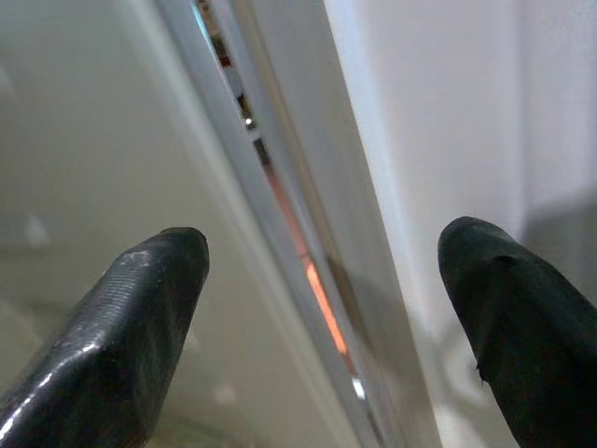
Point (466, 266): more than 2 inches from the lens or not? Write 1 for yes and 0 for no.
1

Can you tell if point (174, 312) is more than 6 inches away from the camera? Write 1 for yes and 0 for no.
0

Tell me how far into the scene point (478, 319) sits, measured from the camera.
3.1 inches

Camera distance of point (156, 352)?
2.7 inches

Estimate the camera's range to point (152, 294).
2.6 inches

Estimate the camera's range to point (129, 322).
2.4 inches

